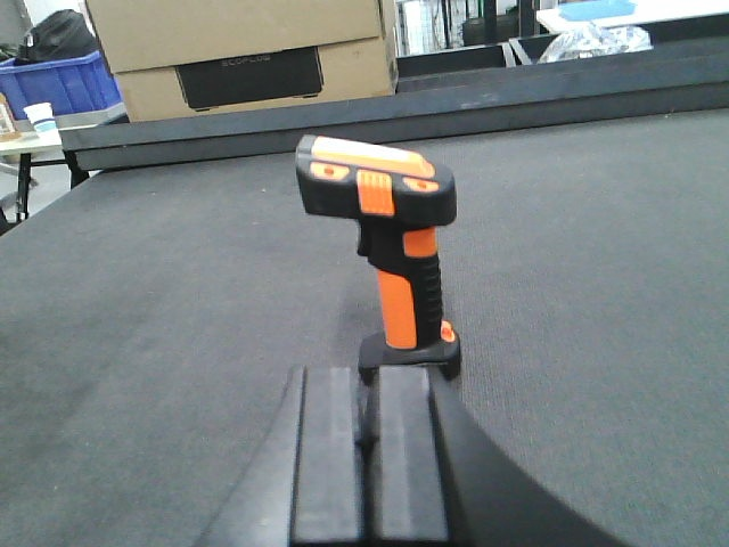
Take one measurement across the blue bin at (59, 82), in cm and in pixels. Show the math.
True size ≈ 15.8 cm
Edges: (57, 60), (63, 114)
Apparent size = sqrt((63 - 57)^2 + (114 - 60)^2) = 54 px
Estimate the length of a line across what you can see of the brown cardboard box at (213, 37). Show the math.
True size ≈ 46.3 cm
Edges: (99, 37), (375, 37)
Apparent size = 375 - 99 = 276 px
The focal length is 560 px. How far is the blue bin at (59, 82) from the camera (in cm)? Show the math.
Depth = focal length * true size / apparent size = 560 * 15.8 / 54 = 163.9 cm
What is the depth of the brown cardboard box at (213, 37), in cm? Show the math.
Depth = focal length * true size / apparent size = 560 * 46.3 / 276 = 93.9 cm
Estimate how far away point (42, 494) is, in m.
0.381
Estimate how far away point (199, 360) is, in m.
0.489
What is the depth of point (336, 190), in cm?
33.9
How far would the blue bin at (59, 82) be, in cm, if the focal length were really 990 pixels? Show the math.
Depth = focal length * true size / apparent size = 990 * 15.8 / 54 = 289.7 cm
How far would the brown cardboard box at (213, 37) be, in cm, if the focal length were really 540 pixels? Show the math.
Depth = focal length * true size / apparent size = 540 * 46.3 / 276 = 90.6 cm
